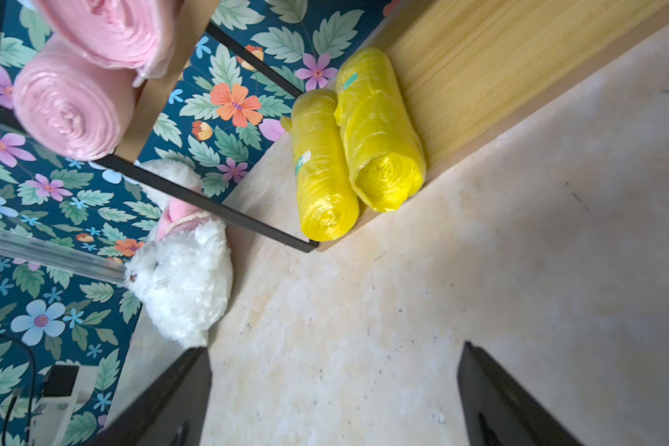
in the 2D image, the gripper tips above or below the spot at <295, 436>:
Above.
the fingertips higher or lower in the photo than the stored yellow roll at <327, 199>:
Lower.
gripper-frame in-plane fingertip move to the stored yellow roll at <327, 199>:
Left by 4 millimeters; down by 21 millimeters.
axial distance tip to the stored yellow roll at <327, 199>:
135 millimeters.
